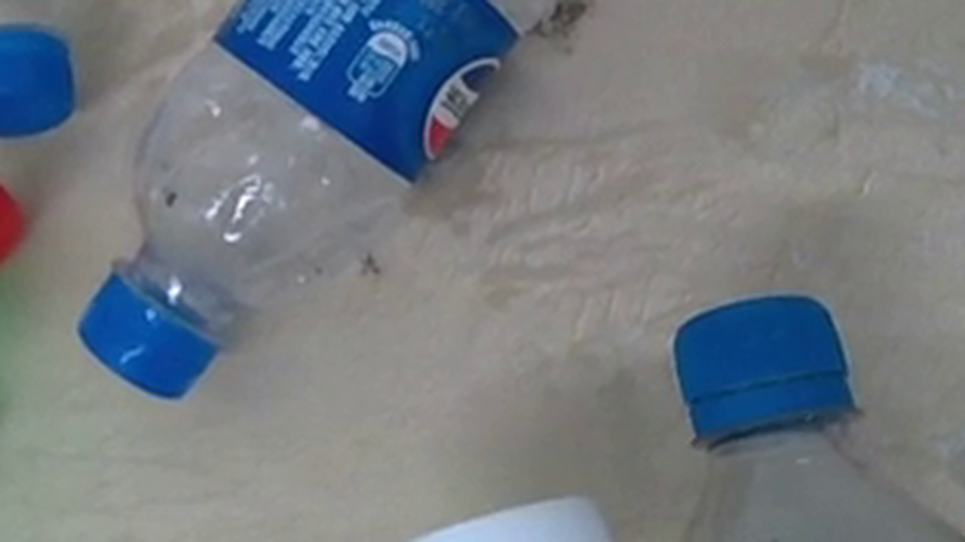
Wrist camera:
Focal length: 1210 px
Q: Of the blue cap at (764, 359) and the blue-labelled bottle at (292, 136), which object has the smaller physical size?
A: the blue cap
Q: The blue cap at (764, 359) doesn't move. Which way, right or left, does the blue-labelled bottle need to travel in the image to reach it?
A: right
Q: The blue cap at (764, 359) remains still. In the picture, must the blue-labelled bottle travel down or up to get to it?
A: down
